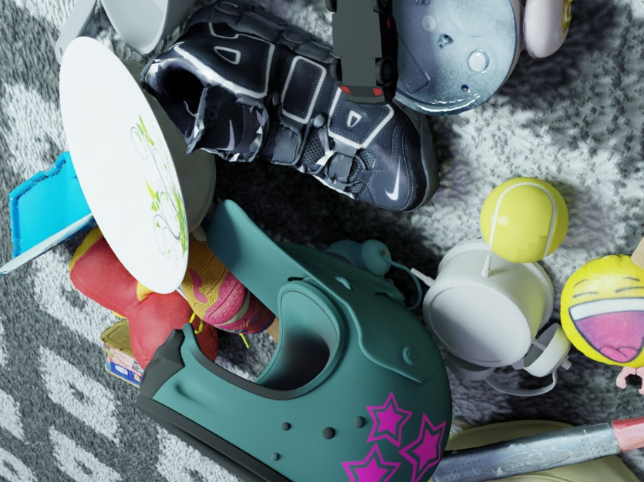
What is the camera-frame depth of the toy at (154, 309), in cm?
84.5
